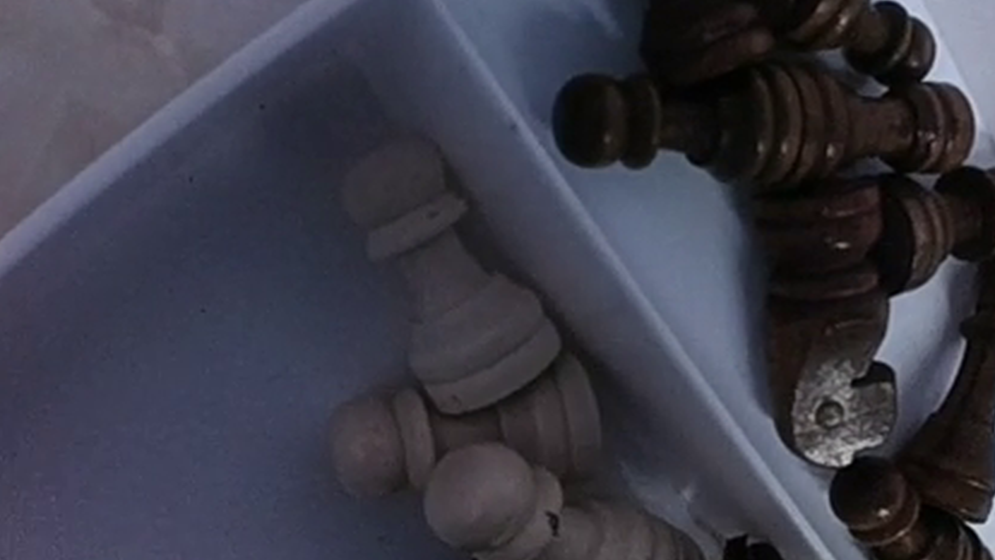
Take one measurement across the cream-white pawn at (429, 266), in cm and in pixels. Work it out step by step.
Physical size ≈ 2.9 cm
Edge pixels: (359, 161), (513, 391)
Size in the image = √((513 - 359)² + (391 - 161)²) = 277 px
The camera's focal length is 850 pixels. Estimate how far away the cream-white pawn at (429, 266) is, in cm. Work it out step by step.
Depth = focal length × physical size / size in the image = 850 × 2.9 / 277 = 8.9 cm
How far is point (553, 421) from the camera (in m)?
0.088
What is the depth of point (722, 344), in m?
0.110
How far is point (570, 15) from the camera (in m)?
0.103
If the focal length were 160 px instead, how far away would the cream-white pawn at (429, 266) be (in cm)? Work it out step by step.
Depth = focal length × physical size / size in the image = 160 × 2.9 / 277 = 1.7 cm
